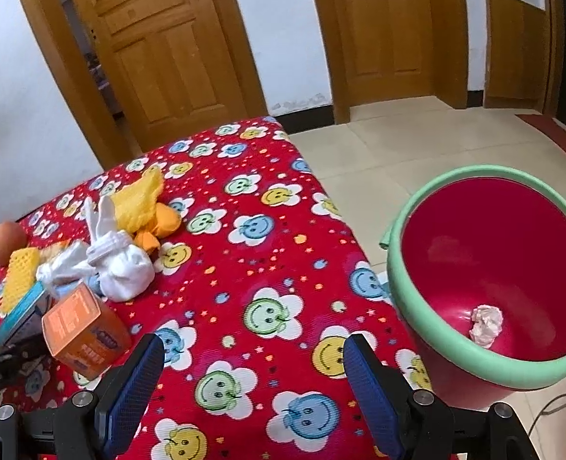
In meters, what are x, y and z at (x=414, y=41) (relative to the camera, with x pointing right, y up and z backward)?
(0.872, 1.240, -1.504)

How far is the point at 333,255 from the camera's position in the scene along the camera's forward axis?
0.212 metres

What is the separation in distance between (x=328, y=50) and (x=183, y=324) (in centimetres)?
151.8

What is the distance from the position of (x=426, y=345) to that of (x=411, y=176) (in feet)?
3.688

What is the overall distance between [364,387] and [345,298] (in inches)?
4.02

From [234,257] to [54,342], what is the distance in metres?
0.149

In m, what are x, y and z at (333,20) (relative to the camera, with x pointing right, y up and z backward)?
(0.271, 1.046, -1.193)

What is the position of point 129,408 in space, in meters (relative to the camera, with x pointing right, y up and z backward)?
(-0.045, -0.052, -0.067)

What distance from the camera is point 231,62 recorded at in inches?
55.40

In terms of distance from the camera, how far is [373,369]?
0.085 m

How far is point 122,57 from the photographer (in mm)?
1345

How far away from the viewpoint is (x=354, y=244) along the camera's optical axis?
22.0cm

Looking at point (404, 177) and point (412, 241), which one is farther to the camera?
point (404, 177)

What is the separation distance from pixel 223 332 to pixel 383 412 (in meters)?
0.133

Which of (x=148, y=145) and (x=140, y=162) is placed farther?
(x=148, y=145)

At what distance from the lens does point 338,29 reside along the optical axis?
48.46 inches

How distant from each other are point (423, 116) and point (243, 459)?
1.885m

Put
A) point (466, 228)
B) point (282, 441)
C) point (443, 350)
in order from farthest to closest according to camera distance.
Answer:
1. point (466, 228)
2. point (443, 350)
3. point (282, 441)

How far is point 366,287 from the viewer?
0.624 feet

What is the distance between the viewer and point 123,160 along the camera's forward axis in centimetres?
156.6

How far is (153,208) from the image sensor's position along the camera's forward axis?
0.250 meters

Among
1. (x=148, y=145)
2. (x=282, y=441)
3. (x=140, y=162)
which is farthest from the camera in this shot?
(x=148, y=145)
